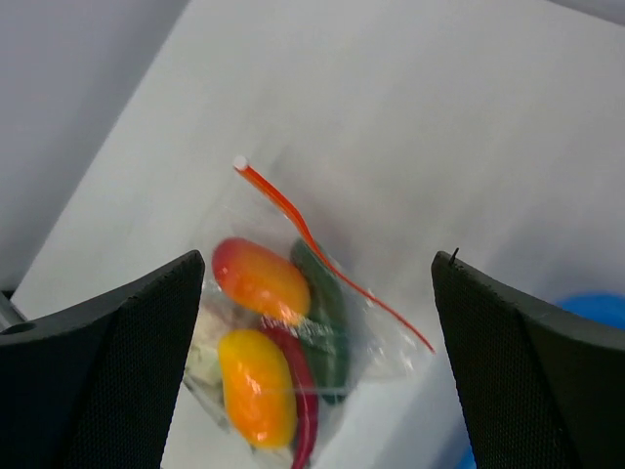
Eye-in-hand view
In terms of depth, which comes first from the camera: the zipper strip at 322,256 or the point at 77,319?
the point at 77,319
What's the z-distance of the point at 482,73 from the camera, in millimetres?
approximately 400 millimetres
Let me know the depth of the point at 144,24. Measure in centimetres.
approximately 55.4 centimetres
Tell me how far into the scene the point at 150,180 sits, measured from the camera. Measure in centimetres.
approximately 52.3 centimetres
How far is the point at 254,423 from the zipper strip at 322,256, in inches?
approximately 6.8 inches
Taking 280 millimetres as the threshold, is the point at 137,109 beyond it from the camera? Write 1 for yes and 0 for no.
1
